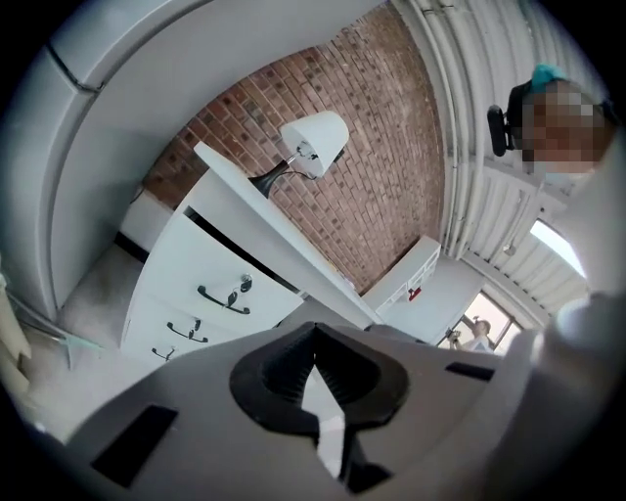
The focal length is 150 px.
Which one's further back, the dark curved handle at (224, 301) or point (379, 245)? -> I think point (379, 245).
